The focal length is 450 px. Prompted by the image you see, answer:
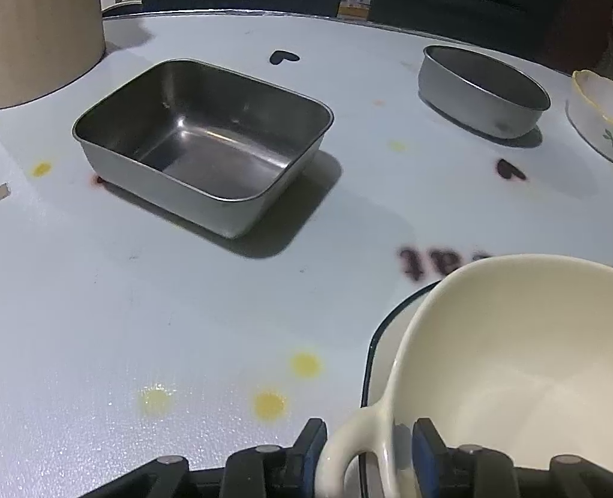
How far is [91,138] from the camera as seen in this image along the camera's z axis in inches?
9.86

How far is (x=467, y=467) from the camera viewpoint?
0.090 metres

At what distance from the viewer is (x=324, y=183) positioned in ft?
0.959

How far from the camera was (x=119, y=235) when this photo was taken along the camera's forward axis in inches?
9.77

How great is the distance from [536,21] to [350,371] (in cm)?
91.5

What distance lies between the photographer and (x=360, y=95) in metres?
0.369

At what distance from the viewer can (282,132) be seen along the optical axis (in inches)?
11.33

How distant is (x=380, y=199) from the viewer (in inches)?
11.39

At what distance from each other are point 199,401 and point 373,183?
0.595ft

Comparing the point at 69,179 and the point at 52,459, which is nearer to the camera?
the point at 52,459

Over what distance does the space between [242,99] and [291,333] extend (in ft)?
0.535

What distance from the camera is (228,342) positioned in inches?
8.40

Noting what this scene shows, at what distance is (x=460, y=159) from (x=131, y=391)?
28.1 centimetres

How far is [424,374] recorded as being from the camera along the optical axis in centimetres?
15.8

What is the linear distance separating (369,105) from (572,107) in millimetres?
234

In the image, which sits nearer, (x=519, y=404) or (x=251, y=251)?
(x=519, y=404)

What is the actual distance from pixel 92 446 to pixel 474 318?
0.178 meters

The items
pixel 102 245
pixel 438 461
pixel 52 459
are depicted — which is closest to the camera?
pixel 438 461

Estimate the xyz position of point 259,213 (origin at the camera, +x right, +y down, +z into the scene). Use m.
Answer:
(-0.025, -0.018, 0.233)

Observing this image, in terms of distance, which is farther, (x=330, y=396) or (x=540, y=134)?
(x=540, y=134)

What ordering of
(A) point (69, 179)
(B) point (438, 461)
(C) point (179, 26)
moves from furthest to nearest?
1. (C) point (179, 26)
2. (A) point (69, 179)
3. (B) point (438, 461)

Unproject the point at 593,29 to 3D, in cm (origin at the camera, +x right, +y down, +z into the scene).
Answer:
(125.5, -109.9, 159.6)

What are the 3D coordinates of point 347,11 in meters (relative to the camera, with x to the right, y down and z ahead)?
(0.072, -0.538, 0.904)
